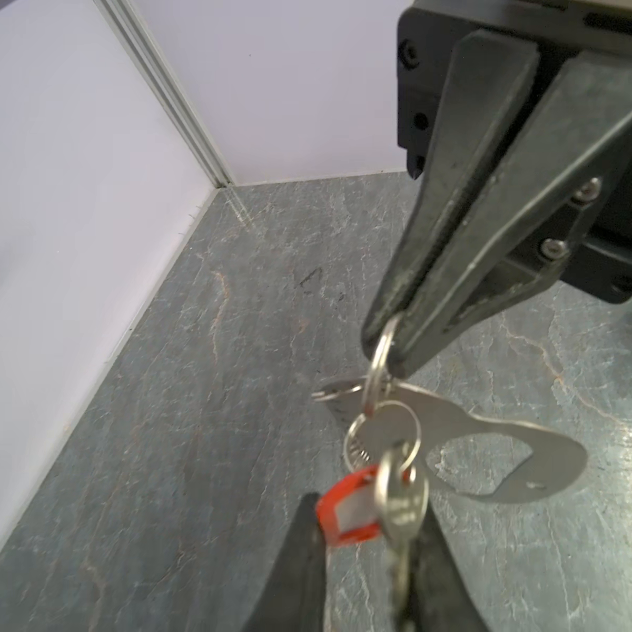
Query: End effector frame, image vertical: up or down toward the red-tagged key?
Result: up
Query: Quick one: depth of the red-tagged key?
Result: approximately 8.3cm
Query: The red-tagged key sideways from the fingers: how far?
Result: left 0.1cm
